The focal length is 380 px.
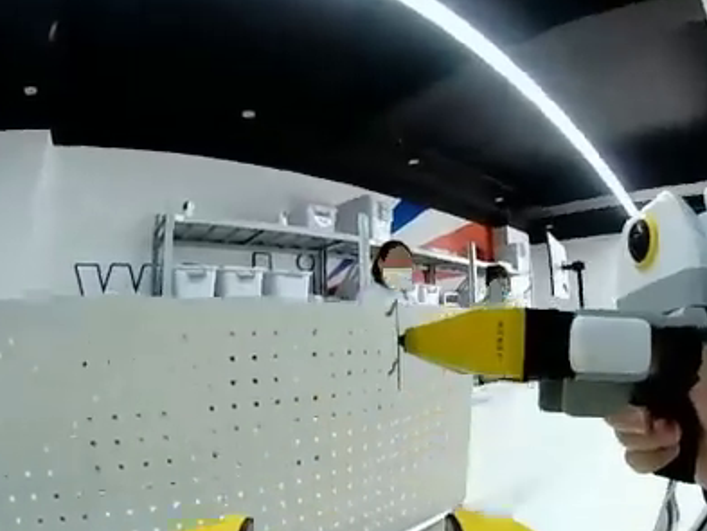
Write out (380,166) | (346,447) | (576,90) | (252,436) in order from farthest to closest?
(380,166)
(576,90)
(346,447)
(252,436)

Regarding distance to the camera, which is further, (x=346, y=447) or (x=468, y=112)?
(x=468, y=112)

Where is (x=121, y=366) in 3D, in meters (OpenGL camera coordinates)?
(-0.220, -0.086, -0.302)

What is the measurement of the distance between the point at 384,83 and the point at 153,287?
2221 millimetres

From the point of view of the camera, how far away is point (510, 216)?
5.181m

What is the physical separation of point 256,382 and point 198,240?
2623 mm

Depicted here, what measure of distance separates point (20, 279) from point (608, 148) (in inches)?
206.93

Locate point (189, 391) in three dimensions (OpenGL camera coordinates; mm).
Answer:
(-164, -120, -339)

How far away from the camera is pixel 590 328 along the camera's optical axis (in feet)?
0.380

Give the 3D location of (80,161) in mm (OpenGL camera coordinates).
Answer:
(-2048, 913, -2299)

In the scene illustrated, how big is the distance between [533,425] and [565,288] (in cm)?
137.8

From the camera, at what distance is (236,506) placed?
34.3cm

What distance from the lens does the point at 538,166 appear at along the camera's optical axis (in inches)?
150.86

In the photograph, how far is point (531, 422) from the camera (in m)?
1.155

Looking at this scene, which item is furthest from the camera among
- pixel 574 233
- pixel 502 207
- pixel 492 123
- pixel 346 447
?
pixel 574 233

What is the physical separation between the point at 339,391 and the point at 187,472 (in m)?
0.207

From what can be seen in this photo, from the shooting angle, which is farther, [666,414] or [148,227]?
[148,227]

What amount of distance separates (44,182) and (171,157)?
3.529 ft

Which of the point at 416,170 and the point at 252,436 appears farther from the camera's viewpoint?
the point at 416,170

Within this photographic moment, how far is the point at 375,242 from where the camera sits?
328.0 cm

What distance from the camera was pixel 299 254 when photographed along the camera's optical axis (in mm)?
3461

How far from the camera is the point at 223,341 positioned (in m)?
0.372

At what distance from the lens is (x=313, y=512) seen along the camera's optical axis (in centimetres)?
39.8
